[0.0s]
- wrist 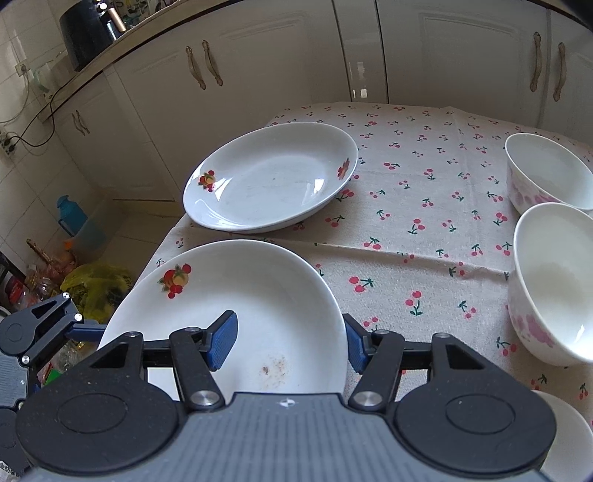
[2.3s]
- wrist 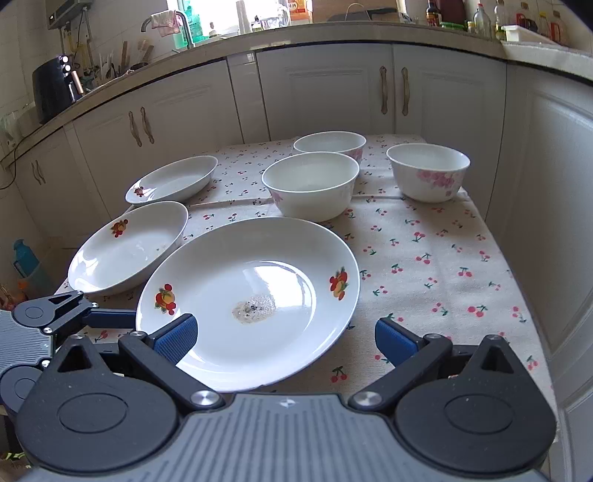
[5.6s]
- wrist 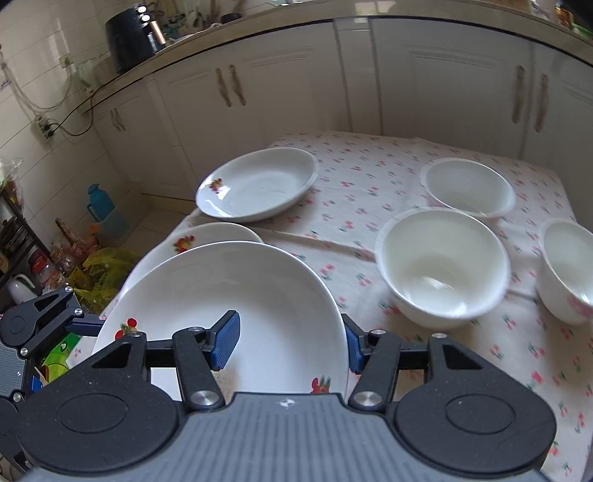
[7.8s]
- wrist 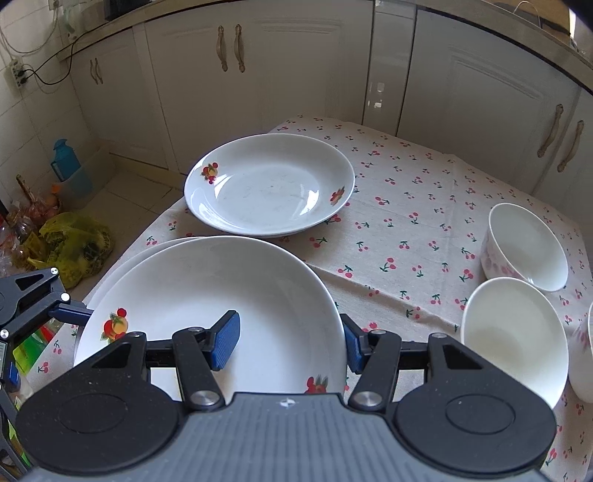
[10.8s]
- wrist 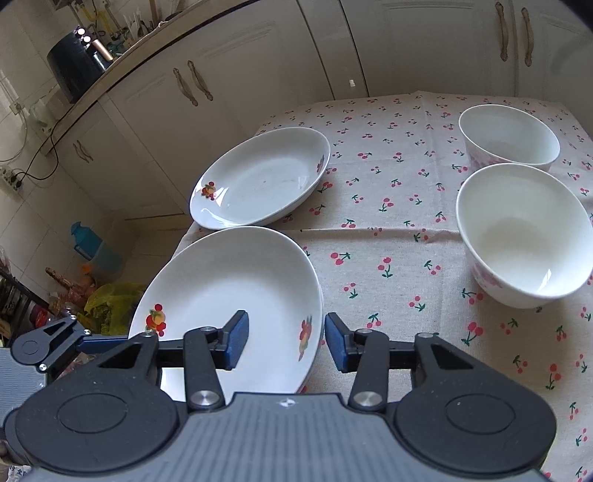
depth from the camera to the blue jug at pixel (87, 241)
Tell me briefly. 1251 millimetres or so.
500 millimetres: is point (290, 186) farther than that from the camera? no
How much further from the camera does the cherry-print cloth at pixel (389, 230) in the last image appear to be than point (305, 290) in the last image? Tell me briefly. by 60 millimetres
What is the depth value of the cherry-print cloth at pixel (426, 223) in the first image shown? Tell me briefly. 210 millimetres or so.
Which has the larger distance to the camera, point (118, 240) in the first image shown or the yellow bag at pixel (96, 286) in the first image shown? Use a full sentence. The farther one is point (118, 240) in the first image shown.
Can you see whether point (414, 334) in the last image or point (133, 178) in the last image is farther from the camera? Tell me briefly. point (133, 178) in the last image
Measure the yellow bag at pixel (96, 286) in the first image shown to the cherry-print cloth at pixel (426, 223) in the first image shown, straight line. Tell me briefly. Around 1091 millimetres, point to point.
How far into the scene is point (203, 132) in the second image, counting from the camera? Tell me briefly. I'd say 816 millimetres.
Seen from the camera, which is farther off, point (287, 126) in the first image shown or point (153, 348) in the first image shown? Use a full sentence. The more distant is point (287, 126) in the first image shown.
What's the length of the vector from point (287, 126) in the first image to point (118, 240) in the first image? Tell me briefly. They're about 1366 millimetres apart.
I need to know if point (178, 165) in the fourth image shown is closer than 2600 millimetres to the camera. yes
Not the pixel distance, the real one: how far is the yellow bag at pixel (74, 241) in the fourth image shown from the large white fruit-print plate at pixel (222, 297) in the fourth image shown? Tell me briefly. I'd say 1021 millimetres.
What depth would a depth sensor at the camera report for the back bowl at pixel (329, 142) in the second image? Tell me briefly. Its depth is about 433 millimetres.
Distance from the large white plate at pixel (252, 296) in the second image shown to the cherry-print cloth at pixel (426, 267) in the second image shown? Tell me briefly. Looks like 161 millimetres.
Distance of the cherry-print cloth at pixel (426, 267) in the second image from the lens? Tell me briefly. The depth is 232 millimetres.
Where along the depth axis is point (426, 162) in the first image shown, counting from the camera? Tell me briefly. About 259 millimetres.
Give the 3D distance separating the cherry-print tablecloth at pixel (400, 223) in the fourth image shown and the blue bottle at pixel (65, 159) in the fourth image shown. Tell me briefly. Approximately 1560 millimetres.
